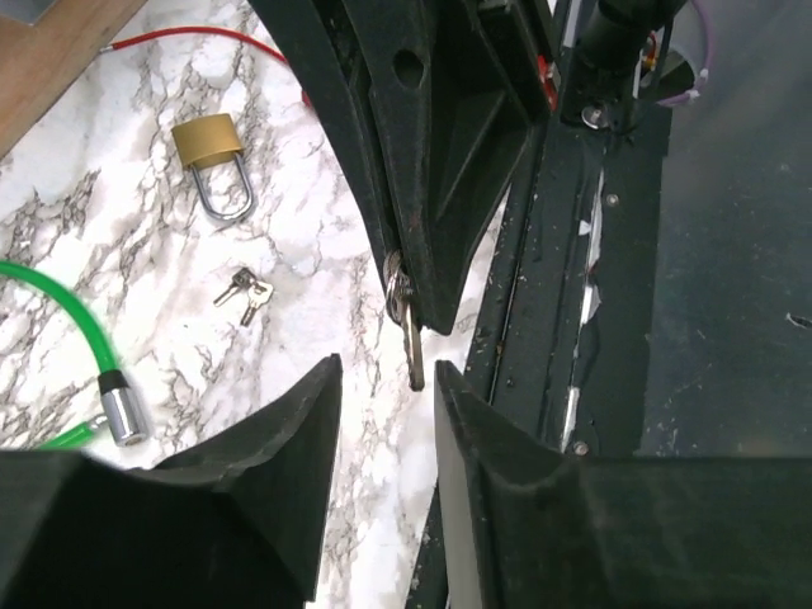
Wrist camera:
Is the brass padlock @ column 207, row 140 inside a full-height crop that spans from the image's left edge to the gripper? yes
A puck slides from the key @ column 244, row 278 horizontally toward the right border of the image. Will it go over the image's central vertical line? yes
